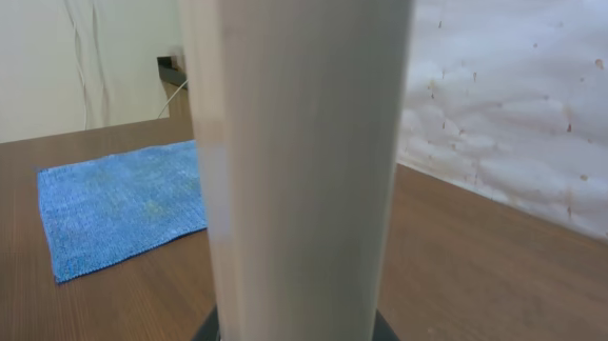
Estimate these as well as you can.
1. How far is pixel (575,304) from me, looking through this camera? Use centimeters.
The camera is 29.3 cm from pixel (575,304).
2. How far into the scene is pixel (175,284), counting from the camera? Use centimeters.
About 30.3 cm from the camera.
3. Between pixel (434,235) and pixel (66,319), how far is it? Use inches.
It's about 14.1 in.
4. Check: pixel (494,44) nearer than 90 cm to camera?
Yes.
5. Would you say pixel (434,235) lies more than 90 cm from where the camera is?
No.
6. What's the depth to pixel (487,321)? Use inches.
Maybe 10.8 in.
